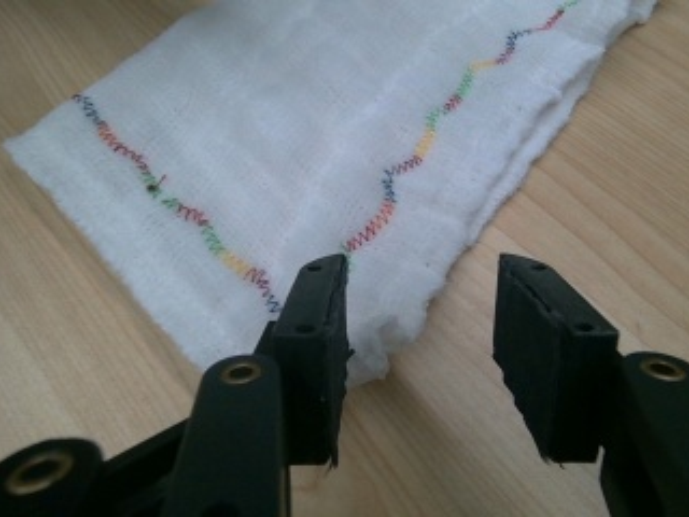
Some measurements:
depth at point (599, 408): 2.7 inches
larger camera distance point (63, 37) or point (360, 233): point (63, 37)
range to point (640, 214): 6.3 inches
